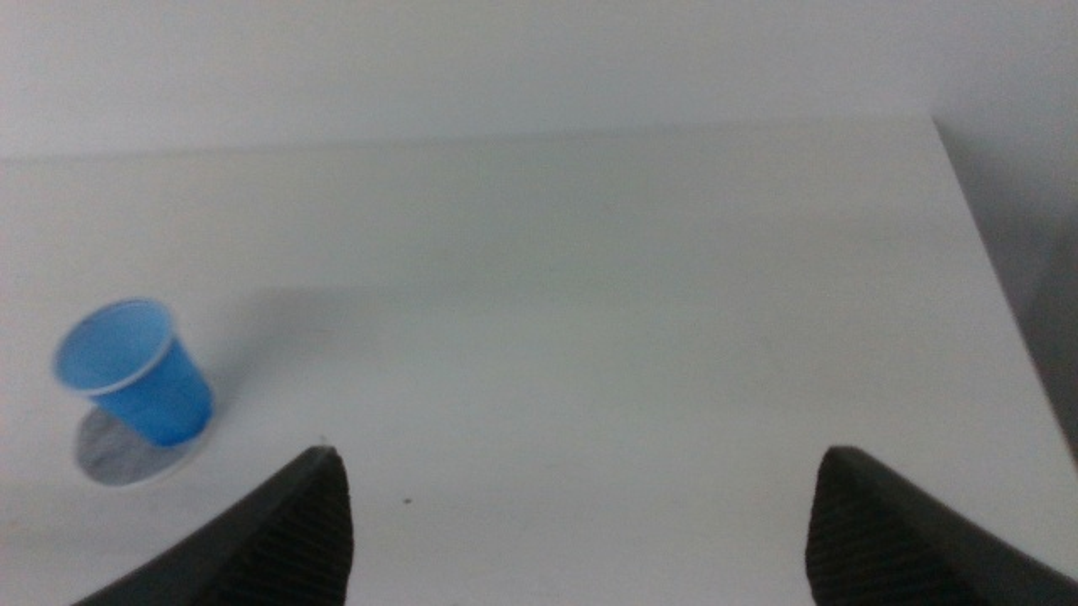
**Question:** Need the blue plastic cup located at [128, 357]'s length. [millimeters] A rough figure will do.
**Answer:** 91 mm

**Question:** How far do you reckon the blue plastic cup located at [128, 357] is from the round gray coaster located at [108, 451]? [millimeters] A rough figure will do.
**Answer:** 74 mm

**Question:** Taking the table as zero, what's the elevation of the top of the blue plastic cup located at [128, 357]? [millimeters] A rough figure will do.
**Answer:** 80 mm

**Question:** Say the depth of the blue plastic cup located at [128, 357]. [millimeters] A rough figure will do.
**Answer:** 460 mm

